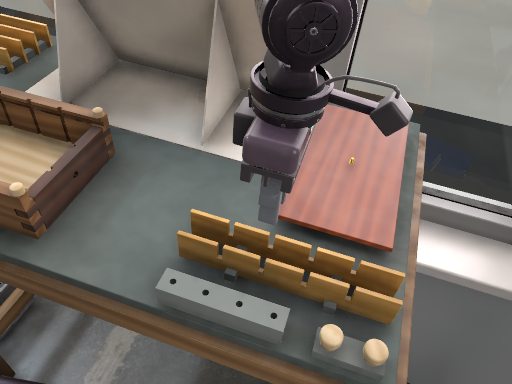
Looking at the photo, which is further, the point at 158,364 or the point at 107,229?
the point at 158,364

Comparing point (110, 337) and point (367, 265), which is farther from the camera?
point (110, 337)

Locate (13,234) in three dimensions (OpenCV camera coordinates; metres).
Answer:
(-0.299, 0.052, 0.520)

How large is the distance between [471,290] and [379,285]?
55.0cm

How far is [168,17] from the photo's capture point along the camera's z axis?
2.093 ft

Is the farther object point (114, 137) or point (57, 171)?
point (114, 137)

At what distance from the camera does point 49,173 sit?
0.517 metres

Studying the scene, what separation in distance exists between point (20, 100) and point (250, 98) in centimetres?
40.2

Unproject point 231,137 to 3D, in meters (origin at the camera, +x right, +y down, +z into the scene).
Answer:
(-0.039, -0.088, 0.680)

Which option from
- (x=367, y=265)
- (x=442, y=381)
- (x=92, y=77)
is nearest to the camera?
(x=367, y=265)

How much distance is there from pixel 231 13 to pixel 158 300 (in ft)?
1.277

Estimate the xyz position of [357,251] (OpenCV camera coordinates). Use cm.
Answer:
(13.0, 7.6, 53.9)

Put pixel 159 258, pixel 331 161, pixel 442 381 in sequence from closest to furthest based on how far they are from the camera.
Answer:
1. pixel 159 258
2. pixel 331 161
3. pixel 442 381

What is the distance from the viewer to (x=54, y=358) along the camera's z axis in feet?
4.071

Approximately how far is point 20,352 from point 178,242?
1.053m

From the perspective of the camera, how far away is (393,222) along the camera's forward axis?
54.9 centimetres

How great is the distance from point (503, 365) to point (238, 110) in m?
1.056

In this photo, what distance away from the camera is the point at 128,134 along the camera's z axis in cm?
67.2

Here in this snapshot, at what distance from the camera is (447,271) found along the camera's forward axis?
84.6cm

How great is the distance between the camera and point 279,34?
0.289m

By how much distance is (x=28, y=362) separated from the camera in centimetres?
122.8

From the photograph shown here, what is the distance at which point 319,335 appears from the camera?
0.426 meters

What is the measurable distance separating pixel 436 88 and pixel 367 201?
215.9 centimetres
